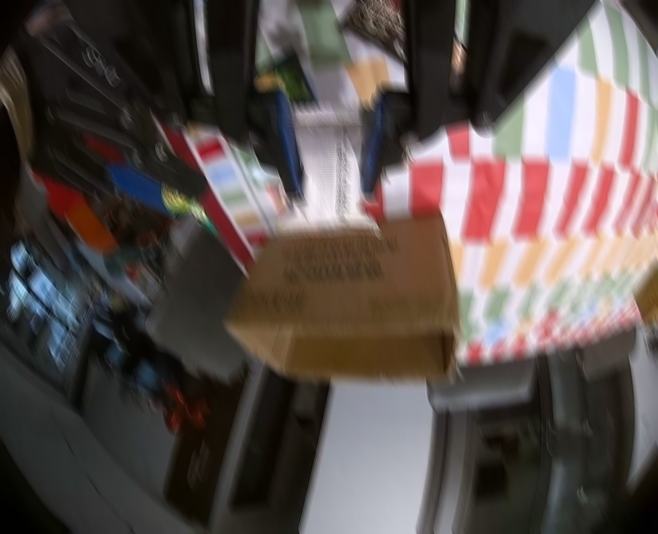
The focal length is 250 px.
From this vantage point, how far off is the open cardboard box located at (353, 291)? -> About 22.4 cm.
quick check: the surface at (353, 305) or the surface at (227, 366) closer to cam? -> The surface at (353, 305).
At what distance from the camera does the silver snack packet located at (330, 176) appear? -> About 10.7 cm.
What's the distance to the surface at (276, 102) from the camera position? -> About 6.5 cm.
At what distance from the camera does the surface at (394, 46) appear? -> About 14.7 cm.
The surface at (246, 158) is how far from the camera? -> About 26.5 cm.
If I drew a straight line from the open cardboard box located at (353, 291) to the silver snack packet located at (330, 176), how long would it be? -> About 13.7 cm.
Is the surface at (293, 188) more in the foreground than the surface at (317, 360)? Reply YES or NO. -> YES.
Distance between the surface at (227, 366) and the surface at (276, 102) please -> About 84.3 cm.
